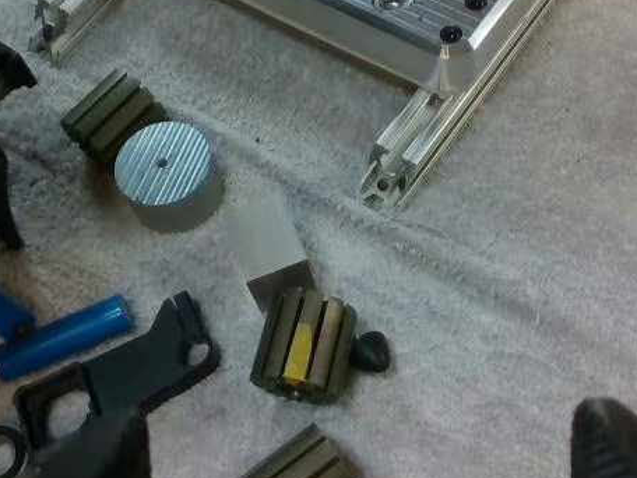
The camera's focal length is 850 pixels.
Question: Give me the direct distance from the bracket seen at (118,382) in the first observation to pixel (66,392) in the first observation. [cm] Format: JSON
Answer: {"value_cm": 2.8}

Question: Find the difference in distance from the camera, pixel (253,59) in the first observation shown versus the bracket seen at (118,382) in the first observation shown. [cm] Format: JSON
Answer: {"value_cm": 8.6}

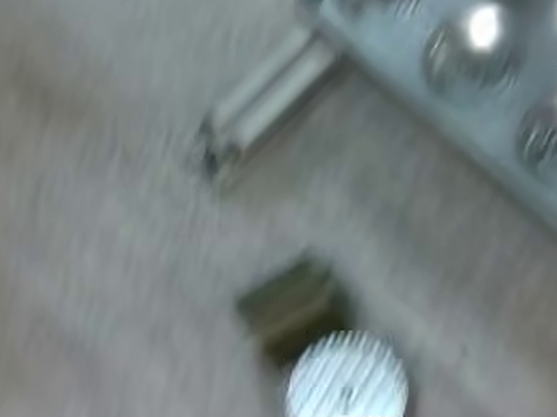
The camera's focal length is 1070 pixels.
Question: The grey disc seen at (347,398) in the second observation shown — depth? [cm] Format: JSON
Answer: {"value_cm": 42.8}

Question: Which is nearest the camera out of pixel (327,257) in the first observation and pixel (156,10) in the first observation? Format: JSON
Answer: {"value": "pixel (327,257) in the first observation"}

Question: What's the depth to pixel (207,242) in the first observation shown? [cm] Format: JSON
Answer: {"value_cm": 43.1}

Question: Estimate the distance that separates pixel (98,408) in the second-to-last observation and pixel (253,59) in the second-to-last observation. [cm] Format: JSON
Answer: {"value_cm": 20.8}

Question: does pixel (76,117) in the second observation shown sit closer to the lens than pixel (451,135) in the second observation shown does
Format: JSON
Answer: {"value": false}

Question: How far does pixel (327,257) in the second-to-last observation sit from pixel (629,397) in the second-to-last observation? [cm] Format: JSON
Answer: {"value_cm": 15.0}

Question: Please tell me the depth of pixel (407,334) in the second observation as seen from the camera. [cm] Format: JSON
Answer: {"value_cm": 45.5}

